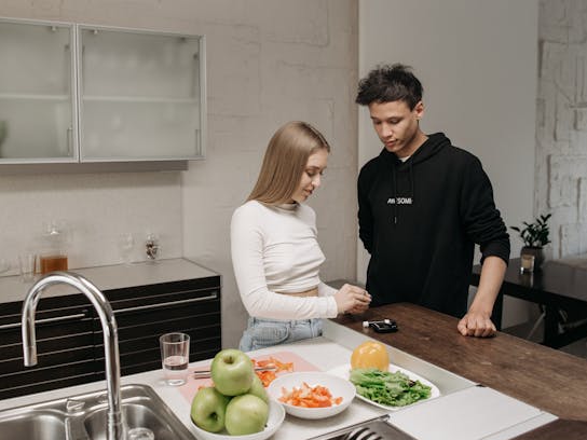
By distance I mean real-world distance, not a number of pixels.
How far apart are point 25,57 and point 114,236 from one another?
1060mm

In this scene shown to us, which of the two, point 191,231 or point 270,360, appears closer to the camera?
point 270,360

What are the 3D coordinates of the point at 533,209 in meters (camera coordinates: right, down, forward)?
(2.12, -0.09, 5.34)

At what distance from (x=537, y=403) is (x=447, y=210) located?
100cm

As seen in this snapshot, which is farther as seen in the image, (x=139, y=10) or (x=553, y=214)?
(x=553, y=214)

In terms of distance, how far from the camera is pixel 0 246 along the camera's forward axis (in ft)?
9.53

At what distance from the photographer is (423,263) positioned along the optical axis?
90.4 inches

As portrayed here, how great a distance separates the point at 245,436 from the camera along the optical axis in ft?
3.81

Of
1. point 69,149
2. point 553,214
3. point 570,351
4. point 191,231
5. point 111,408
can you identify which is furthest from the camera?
point 553,214

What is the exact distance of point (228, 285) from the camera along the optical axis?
3632 millimetres

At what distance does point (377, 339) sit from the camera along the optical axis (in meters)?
1.77

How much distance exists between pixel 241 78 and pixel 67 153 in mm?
1220

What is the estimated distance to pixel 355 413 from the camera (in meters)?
1.37

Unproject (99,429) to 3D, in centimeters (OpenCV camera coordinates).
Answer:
(-44, 48, 134)

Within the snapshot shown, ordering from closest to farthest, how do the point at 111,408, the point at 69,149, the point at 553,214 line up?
1. the point at 111,408
2. the point at 69,149
3. the point at 553,214

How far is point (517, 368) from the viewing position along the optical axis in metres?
1.58

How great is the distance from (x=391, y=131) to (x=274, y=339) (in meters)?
0.87

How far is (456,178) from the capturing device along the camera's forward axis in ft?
7.41

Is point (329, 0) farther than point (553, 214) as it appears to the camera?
No

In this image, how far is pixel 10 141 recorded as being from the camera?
2.62m

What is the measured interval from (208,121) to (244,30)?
0.60m

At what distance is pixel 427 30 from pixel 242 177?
1.70 meters

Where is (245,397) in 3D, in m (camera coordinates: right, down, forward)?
(-0.10, 0.36, 1.19)
